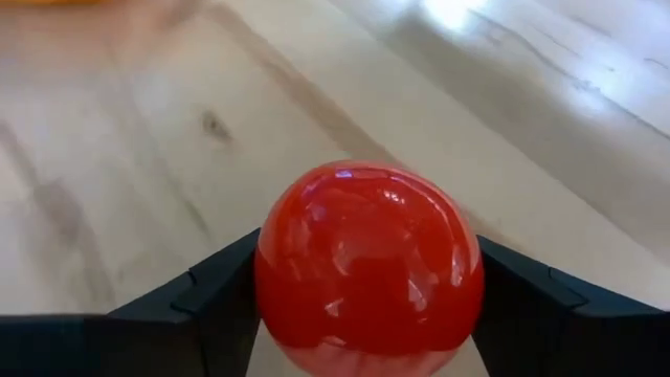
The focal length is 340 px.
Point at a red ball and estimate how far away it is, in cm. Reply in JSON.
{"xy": [369, 266], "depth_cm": 7.0}
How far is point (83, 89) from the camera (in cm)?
15.9
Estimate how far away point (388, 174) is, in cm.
8.2
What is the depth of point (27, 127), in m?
0.150
